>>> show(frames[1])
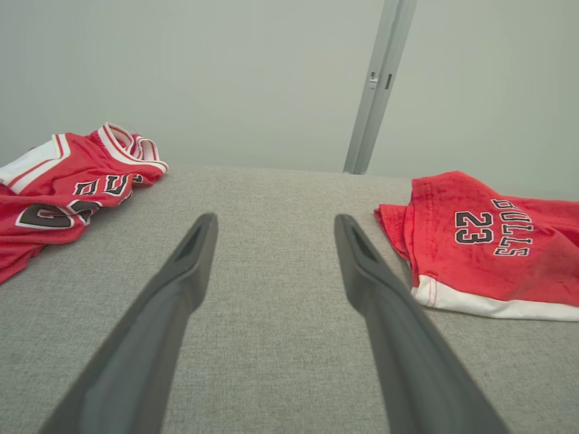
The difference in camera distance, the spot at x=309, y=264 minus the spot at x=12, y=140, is -0.366 meters.
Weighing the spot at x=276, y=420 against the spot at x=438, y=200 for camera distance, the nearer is the spot at x=276, y=420.
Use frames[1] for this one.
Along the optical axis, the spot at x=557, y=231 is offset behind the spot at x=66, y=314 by 0.093 meters.
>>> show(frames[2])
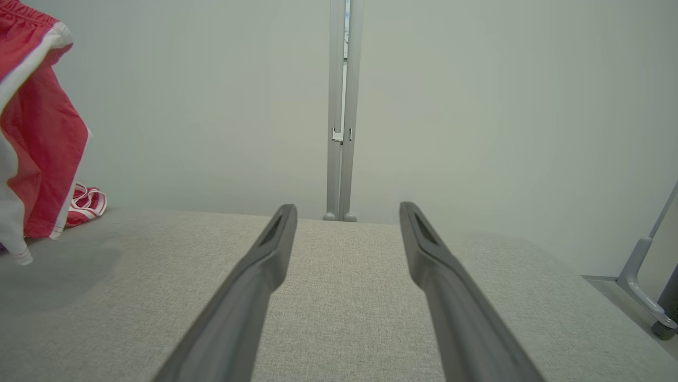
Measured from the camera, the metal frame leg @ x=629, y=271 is 0.800 meters away.
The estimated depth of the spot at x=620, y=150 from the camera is 0.688 meters.
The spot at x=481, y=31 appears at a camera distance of 0.619 meters.
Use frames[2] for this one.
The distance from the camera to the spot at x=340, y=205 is 0.810 meters.
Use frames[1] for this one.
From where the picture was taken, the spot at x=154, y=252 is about 0.262 meters away.
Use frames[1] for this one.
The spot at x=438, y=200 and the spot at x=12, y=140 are 0.907 meters apart.
